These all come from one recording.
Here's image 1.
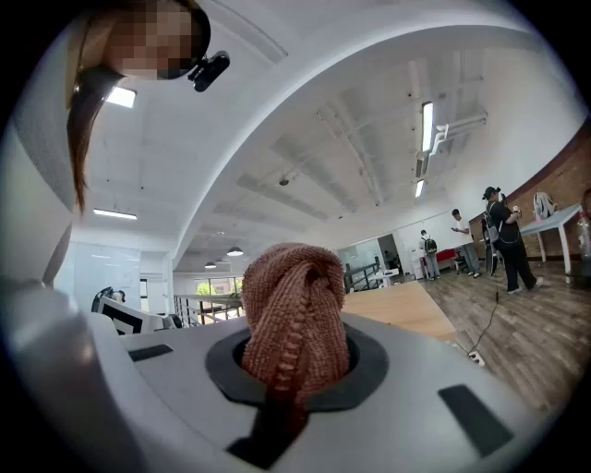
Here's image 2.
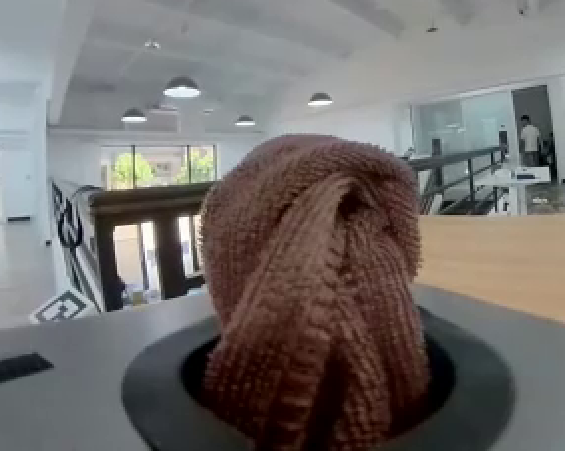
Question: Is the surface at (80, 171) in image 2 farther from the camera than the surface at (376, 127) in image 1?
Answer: yes

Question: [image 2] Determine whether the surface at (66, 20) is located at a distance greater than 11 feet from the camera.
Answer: no

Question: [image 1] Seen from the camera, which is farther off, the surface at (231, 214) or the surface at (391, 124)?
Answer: surface at (231, 214)

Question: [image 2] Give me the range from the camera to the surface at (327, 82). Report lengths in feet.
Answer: 23.2

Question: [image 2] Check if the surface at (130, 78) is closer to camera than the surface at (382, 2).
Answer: no

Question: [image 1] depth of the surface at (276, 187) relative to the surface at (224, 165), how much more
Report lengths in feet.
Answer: 9.5

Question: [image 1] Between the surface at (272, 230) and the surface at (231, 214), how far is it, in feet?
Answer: 8.5

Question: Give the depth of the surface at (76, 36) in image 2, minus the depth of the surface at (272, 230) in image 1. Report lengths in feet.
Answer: -16.6

